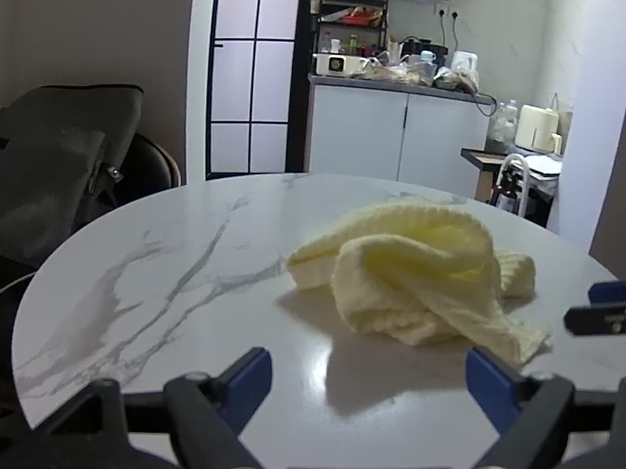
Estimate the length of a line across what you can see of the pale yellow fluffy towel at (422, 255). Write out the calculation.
Actual span ≈ 9.7 cm
Opposite edges: (407, 344), (432, 205)
Apparent span = sqrt((432 - 407)^2 + (344 - 205)^2) = 141 px
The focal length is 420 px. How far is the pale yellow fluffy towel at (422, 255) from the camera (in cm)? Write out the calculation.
Distance = focal length * actual span / apparent span = 420 * 9.7 / 141 = 28.9 cm
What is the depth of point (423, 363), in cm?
25.9
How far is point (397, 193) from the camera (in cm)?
58.0
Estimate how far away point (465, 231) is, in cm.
29.0
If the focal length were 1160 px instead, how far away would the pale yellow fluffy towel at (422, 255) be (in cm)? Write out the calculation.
Distance = focal length * actual span / apparent span = 1160 * 9.7 / 141 = 79.8 cm
